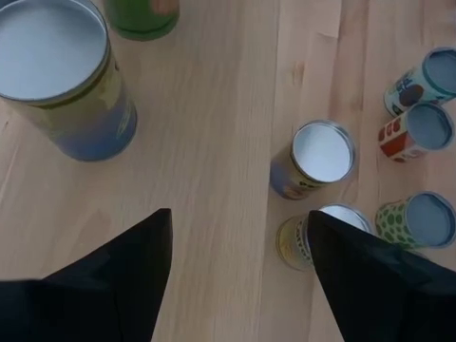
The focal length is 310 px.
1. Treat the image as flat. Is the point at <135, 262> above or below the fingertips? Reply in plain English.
In the image, the point at <135, 262> is below the fingertips.
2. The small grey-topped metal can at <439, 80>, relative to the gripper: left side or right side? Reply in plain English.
Measured against the claw, the small grey-topped metal can at <439, 80> lies right.
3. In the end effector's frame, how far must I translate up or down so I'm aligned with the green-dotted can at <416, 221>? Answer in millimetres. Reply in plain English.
In the end effector's frame, the vertical correction needed to align with the green-dotted can at <416, 221> is 114mm down.
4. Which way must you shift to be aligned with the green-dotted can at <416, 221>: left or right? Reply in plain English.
Horizontally, the green-dotted can at <416, 221> is offset from the gripper to the right.
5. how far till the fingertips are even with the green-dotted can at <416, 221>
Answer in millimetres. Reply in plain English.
The gripper's remaining advance to be level with the green-dotted can at <416, 221> is 211mm.
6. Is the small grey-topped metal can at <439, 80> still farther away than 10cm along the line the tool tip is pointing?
Yes
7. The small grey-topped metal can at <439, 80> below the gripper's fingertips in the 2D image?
No.
